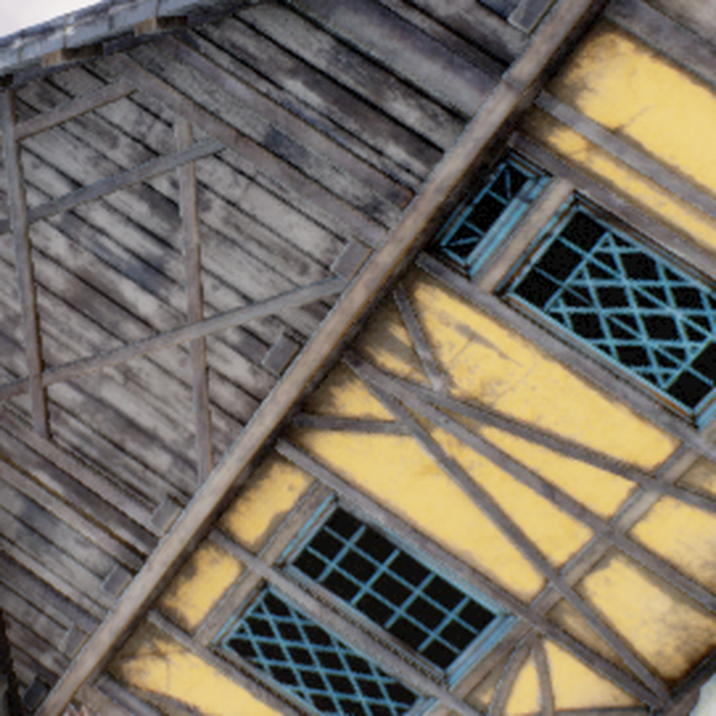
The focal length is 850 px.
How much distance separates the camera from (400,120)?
4.28 metres

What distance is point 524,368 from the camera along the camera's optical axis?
5052mm

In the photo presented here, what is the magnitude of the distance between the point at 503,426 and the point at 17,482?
2.95 metres

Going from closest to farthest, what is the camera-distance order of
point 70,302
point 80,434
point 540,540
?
point 70,302 → point 80,434 → point 540,540

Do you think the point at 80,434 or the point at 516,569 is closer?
the point at 80,434

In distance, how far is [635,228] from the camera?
471cm

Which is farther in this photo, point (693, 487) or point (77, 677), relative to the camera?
point (77, 677)

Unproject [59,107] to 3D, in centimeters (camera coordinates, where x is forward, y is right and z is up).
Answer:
(427, -163, 136)

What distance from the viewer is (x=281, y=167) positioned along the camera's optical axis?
14.3 ft

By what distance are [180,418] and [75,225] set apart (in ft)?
4.25

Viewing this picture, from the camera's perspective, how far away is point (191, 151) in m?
4.35

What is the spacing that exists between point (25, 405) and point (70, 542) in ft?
3.13

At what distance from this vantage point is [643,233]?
4721 millimetres

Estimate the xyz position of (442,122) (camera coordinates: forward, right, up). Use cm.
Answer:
(428, 41, 120)

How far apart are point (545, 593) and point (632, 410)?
4.08 ft

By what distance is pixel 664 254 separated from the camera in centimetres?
476

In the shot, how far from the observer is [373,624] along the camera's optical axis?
18.9 ft

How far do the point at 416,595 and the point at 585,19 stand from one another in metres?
3.50

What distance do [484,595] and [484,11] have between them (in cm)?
344

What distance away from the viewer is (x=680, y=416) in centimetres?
511

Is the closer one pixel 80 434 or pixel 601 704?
pixel 80 434

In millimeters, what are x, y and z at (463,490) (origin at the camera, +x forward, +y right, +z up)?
(5370, 564, -720)

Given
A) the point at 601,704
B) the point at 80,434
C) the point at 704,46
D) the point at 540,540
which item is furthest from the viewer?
the point at 601,704
